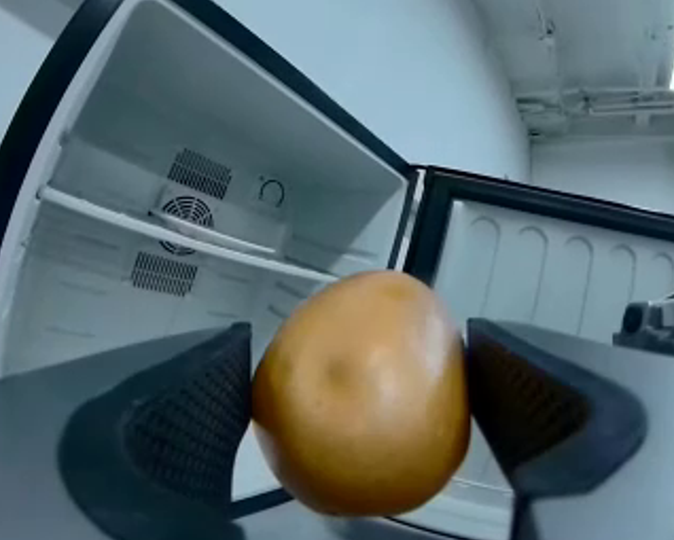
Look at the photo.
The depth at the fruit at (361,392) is 0.08 m.
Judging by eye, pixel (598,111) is 2.33 m from the camera.
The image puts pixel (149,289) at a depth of 0.42 m.
